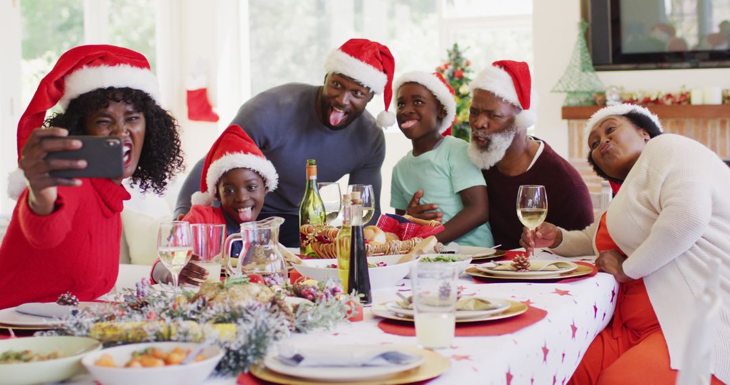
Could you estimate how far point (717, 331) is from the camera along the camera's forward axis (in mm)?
1788

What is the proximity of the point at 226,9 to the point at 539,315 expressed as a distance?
6.14 meters

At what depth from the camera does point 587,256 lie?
2336 mm

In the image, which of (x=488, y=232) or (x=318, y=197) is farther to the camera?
(x=488, y=232)

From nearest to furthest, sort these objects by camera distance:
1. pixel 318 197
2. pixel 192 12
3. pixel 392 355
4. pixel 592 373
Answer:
pixel 392 355, pixel 592 373, pixel 318 197, pixel 192 12

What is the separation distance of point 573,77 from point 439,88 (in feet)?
9.56

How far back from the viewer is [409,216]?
248 cm

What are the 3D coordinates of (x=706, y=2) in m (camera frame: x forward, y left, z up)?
(5.24, -2.41, 1.34)

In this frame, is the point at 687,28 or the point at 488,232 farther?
the point at 687,28

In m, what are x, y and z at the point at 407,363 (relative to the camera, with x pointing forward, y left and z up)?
(0.97, -0.06, -0.22)

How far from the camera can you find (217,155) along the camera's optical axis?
2.70 metres

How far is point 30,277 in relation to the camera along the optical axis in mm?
1640

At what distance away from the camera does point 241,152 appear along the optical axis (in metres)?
2.65

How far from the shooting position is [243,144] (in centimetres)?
270

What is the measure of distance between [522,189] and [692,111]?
3719 millimetres

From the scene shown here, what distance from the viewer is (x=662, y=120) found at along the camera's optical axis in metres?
5.42

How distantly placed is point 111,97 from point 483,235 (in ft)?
5.09

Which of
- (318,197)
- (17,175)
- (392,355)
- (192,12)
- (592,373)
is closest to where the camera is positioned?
(392,355)

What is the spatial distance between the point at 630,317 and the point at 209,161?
62.0 inches

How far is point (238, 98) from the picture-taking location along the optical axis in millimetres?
7082

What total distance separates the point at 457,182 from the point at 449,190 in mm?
49

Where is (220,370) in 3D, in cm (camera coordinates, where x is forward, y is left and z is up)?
(99, 19, -24)
